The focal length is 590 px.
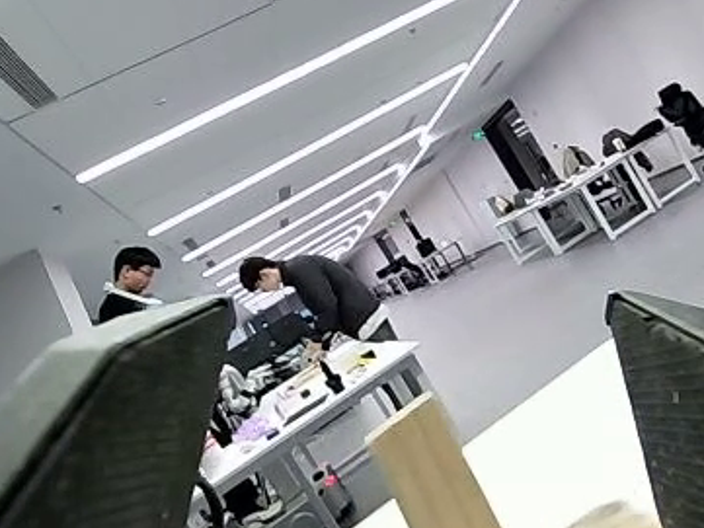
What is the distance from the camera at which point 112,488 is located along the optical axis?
69 mm

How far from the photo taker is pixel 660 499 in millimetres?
84

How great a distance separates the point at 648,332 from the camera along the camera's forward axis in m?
0.082

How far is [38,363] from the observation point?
7.1 centimetres

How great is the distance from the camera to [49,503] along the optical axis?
6.0 centimetres

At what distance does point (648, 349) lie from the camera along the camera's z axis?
0.271ft

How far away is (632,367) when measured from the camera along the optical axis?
0.293ft

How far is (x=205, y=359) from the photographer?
3.61 inches
